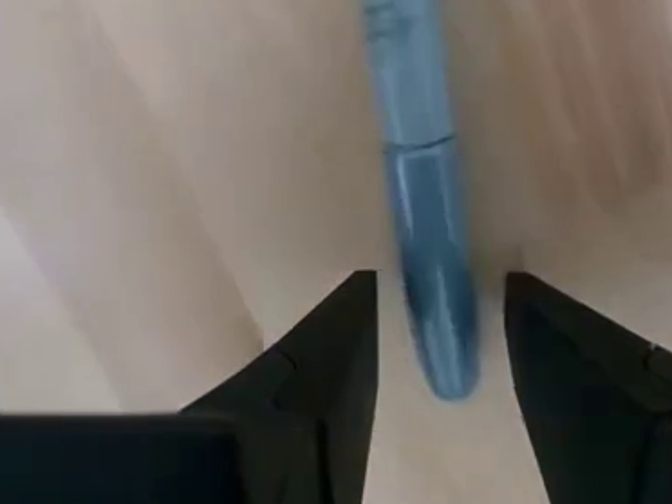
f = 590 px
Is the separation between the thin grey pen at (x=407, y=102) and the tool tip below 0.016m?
no

